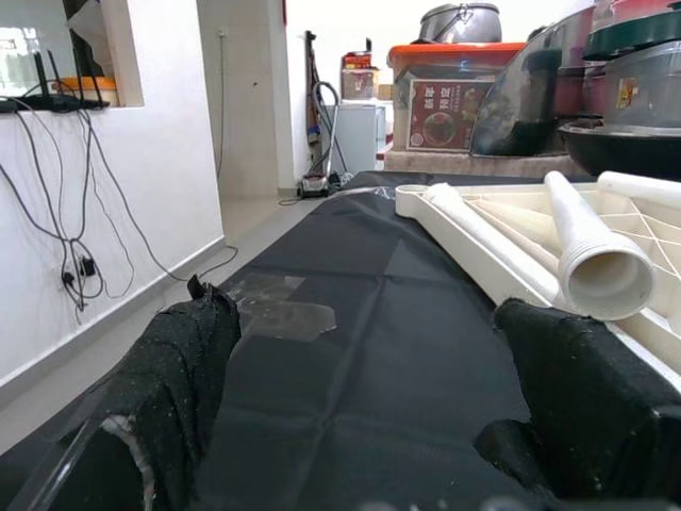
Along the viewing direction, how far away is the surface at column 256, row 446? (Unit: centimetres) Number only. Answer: 21.0
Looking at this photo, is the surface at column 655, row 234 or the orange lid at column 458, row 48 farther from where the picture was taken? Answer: orange lid at column 458, row 48
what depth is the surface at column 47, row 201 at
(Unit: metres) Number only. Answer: 1.376
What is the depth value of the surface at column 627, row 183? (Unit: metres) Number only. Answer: 0.465
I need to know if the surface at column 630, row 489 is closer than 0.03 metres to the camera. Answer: No.
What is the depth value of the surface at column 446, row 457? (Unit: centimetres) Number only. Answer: 20.5
